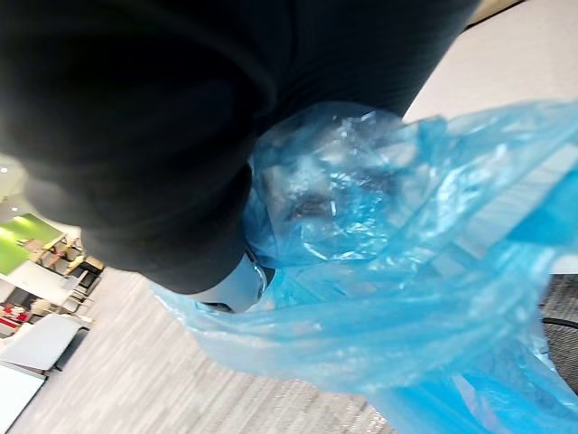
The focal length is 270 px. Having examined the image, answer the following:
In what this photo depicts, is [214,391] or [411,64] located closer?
[411,64]

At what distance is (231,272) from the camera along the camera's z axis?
89 mm

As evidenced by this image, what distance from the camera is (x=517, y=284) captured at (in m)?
0.15

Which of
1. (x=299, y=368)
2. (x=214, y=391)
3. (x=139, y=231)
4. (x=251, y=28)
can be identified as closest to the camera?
(x=251, y=28)

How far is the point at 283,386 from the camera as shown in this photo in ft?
2.68

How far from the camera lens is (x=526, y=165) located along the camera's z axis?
0.16m

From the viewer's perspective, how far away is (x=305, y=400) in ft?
2.43

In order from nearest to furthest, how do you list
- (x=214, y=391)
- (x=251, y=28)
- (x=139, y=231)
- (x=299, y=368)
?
1. (x=251, y=28)
2. (x=139, y=231)
3. (x=299, y=368)
4. (x=214, y=391)

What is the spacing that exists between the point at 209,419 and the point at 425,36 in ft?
3.78

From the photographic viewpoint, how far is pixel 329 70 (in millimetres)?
60

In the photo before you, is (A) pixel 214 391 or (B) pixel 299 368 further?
(A) pixel 214 391

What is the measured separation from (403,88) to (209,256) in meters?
0.07

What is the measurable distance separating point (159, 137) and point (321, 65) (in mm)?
37

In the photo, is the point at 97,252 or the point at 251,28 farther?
the point at 97,252

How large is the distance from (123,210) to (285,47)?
4.4 cm

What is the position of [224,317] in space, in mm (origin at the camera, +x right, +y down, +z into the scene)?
(-22, 36, 110)

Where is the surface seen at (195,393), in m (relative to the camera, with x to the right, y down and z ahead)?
(-0.329, 0.642, 1.066)

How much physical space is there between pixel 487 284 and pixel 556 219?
5.2cm

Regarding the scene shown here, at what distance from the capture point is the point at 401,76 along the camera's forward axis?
0.227ft

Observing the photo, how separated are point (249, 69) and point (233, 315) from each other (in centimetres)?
8.9

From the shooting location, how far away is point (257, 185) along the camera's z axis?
0.282 feet

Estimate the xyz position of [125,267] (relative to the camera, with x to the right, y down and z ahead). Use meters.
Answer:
(-0.043, 0.011, 0.077)

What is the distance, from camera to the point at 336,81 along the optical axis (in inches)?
2.53
